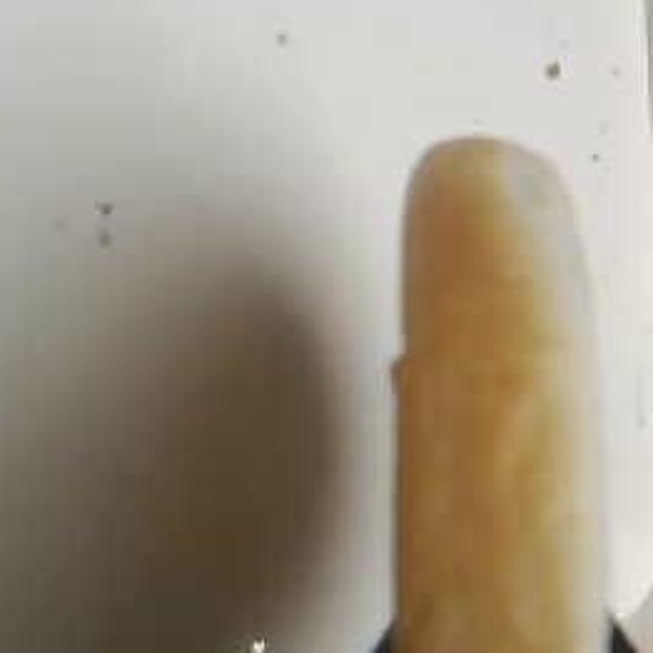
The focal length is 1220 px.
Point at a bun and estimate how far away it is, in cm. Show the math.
Location: (502, 626)
Edges: (395, 500), (601, 500)
Span in the image = 601 - 395 = 206 px
Real span ≈ 1.4 cm
Distance from the camera = focal length * real span / span in the image = 1220 * 1.4 / 206 = 8.3 cm
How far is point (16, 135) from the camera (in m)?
0.13
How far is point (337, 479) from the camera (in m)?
0.18
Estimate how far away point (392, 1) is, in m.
0.17
